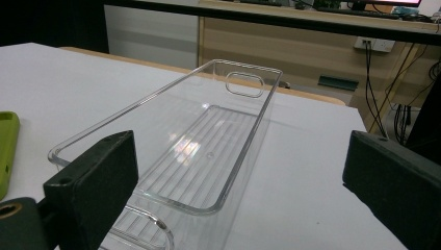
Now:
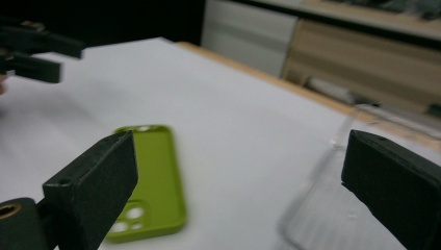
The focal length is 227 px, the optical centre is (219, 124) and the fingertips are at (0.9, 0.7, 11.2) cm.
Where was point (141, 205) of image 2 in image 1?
out of view
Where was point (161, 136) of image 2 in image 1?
[6, 123]
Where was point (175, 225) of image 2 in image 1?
out of view
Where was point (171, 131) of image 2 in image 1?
[15, 117]
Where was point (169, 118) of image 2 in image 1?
[20, 105]
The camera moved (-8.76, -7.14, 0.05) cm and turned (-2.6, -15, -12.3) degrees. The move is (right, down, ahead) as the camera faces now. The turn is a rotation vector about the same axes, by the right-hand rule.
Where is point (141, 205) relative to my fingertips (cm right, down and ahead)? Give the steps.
Same point in image 1: out of view, so can't triangulate
Depth ~ 21.8 cm
Right of the camera = (x - centre x) * depth / focal length = (141 - 219) * 21.8 / 227 = -7.5 cm
Down from the camera = (y - centre y) * depth / focal length = (205 - 124) * 21.8 / 227 = 7.8 cm
From the fingertips = (right, down, depth) - fingertips = (-7.5, 7.8, 21.8) - (0.9, 0.7, 11.2) = (-8.4, 7.1, 10.6) cm
Between the fingers? no
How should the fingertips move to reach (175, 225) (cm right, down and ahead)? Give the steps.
Same point in image 1: out of view, so can't triangulate
Depth ~ 19.7 cm
Right of the camera = (x - centre x) * depth / focal length = (175 - 219) * 19.7 / 227 = -3.8 cm
Down from the camera = (y - centre y) * depth / focal length = (225 - 124) * 19.7 / 227 = 8.8 cm
From the fingertips = (right, down, depth) - fingertips = (-3.8, 8.8, 19.7) - (0.9, 0.7, 11.2) = (-4.7, 8.1, 8.5) cm
Between the fingers? no
